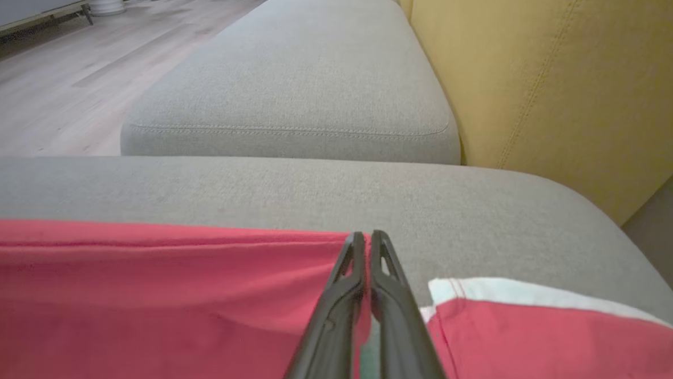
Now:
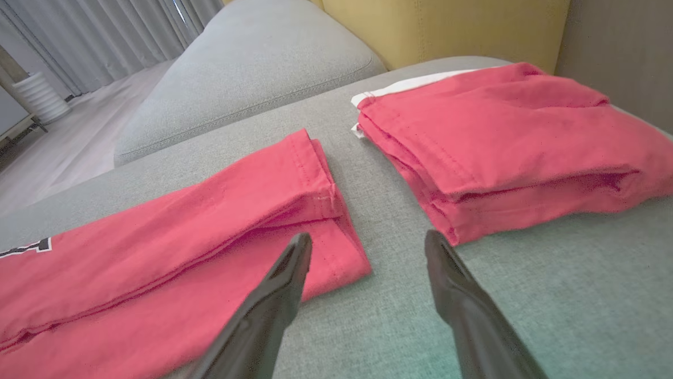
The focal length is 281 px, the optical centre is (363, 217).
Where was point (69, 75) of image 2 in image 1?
out of view
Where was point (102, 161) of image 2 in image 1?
[130, 81]
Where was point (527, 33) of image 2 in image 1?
[631, 172]
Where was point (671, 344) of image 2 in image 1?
out of view
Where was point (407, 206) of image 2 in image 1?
out of view
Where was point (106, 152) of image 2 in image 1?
[138, 73]
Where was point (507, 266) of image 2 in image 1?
out of view
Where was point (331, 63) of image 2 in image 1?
[403, 114]
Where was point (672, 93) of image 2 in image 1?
out of view
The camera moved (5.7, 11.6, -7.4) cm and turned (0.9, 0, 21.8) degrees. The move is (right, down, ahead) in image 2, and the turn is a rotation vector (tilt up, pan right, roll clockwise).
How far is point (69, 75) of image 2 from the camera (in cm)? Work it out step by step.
In image 1: out of view, so can't triangulate
Depth ≈ 271.0 cm
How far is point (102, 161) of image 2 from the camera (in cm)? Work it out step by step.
In image 1: (130, 81)
Lens distortion: too large to triangulate
Depth ≈ 137.0 cm
